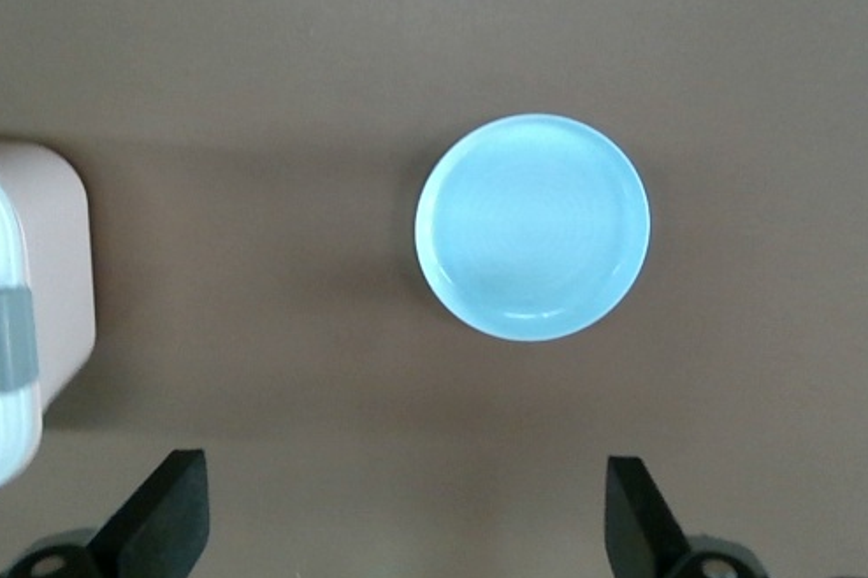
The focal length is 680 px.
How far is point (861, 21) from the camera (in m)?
0.515
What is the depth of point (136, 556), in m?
0.116
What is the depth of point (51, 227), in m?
0.459
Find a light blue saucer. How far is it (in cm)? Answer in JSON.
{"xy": [533, 208], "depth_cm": 54.8}
